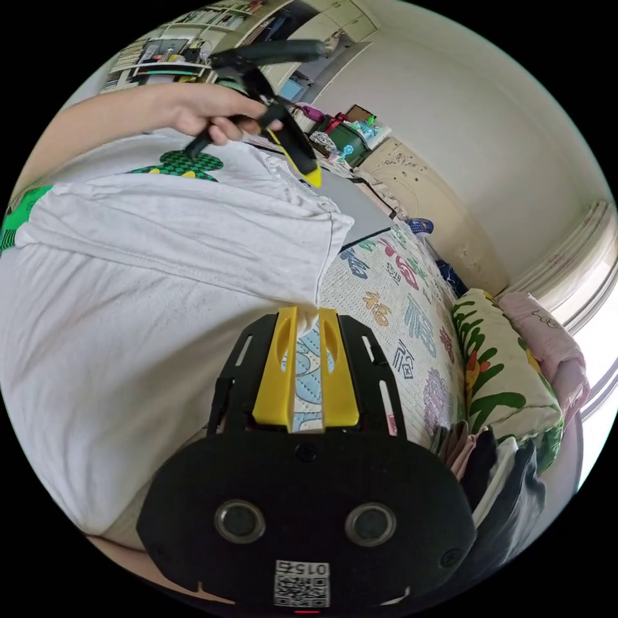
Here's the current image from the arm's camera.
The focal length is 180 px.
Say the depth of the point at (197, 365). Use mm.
Roughly 146 mm from the viewpoint.
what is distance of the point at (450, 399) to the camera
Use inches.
It's roughly 17.0 in from the lens.
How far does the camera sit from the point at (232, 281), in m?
0.203 m from the camera.
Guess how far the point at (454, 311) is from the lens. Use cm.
It's about 101.6 cm away.
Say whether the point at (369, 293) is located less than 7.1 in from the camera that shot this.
no
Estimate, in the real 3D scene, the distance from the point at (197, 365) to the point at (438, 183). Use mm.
The distance is about 2877 mm.
